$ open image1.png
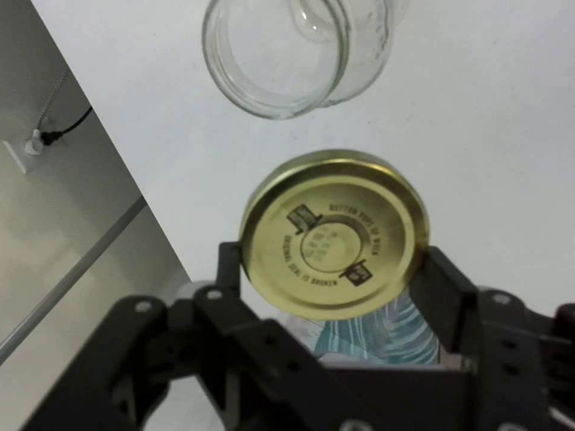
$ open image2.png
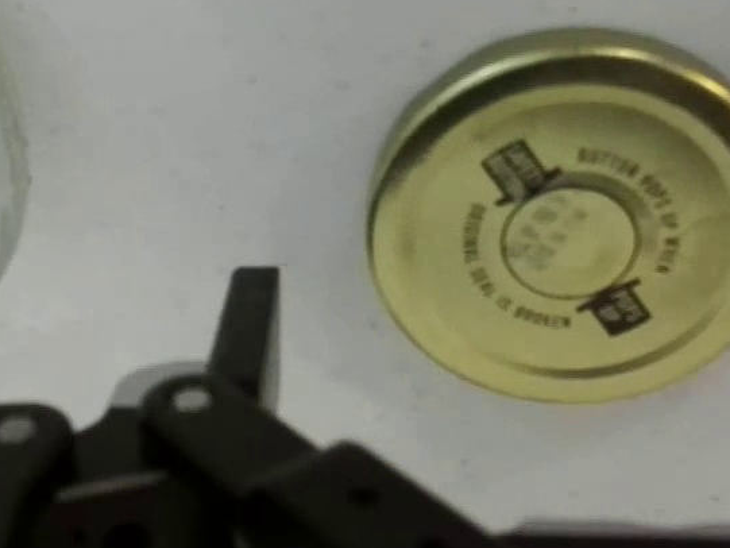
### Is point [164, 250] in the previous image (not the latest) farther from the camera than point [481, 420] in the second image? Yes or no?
Yes

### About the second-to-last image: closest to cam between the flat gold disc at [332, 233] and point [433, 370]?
Point [433, 370]

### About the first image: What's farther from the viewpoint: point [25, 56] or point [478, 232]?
Point [25, 56]

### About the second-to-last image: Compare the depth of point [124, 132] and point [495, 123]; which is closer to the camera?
Point [495, 123]

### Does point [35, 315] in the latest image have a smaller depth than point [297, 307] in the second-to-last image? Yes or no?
No

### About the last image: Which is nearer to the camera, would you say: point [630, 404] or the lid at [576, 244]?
The lid at [576, 244]

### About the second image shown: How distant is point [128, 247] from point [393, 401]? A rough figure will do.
0.06 metres

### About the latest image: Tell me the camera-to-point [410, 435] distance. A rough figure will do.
0.20 metres

